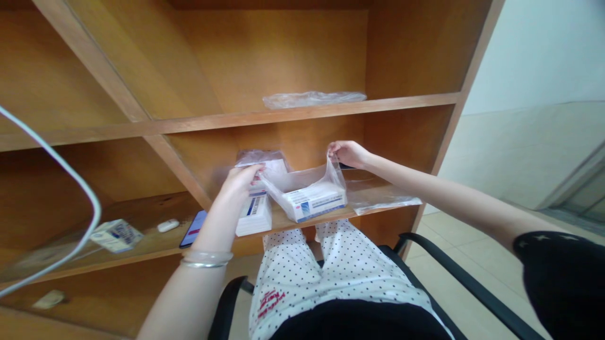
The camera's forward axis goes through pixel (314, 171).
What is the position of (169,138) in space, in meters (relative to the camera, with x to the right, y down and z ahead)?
(-0.225, -0.068, 0.238)

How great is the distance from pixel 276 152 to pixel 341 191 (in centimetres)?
32.1

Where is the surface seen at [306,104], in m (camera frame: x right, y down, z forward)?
(-0.020, -0.199, 0.343)

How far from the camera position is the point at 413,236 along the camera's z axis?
0.411m

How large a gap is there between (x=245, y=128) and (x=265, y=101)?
10.25 inches

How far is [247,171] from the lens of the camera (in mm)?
281

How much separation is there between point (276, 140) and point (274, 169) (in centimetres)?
18.3

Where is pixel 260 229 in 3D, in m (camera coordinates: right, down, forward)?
(-0.127, 0.175, 0.358)

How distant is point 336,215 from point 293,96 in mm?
388

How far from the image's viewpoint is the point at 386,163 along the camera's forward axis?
0.299 meters

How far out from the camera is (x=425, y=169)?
0.401 m

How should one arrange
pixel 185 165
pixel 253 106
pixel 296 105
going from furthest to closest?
pixel 253 106, pixel 296 105, pixel 185 165

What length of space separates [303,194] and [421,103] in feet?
1.151

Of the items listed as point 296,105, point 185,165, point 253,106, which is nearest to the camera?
point 185,165

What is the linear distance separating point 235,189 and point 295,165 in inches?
17.06

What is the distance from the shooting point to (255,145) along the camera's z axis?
59.4 centimetres

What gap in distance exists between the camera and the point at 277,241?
498 millimetres

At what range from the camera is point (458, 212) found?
22.8 cm

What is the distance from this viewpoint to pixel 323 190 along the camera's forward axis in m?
0.386

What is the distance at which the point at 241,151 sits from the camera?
553 millimetres

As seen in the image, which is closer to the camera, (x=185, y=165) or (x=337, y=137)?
(x=185, y=165)

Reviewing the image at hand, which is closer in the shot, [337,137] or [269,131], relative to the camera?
[269,131]
